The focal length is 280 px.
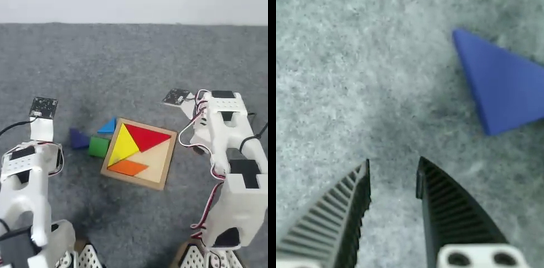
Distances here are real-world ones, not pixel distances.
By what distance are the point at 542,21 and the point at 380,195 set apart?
3.98 inches

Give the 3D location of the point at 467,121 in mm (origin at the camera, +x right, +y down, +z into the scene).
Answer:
(25, -5, 122)

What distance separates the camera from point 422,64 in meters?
0.121

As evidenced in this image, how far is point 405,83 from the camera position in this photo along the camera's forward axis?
0.122m

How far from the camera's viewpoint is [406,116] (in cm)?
12.4

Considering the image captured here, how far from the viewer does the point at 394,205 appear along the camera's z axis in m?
0.128

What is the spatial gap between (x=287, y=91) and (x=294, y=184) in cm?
4.4

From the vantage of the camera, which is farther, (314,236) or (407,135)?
(407,135)

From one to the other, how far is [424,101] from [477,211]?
0.173ft

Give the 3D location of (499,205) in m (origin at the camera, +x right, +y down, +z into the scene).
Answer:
(0.040, 0.031, 0.124)

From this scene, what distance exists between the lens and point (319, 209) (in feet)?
0.305

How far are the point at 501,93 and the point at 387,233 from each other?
8.0 cm

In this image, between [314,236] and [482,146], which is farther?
[482,146]

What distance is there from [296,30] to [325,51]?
16mm

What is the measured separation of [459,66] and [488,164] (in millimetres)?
44

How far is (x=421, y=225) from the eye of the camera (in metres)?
0.128

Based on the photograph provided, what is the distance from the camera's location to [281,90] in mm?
126

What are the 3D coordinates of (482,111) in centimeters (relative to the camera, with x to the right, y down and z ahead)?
(2.9, -0.9, 11.2)

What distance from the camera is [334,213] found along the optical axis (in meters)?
0.091

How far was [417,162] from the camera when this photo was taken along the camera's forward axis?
12.6cm

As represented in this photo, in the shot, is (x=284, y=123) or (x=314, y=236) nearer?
(x=314, y=236)
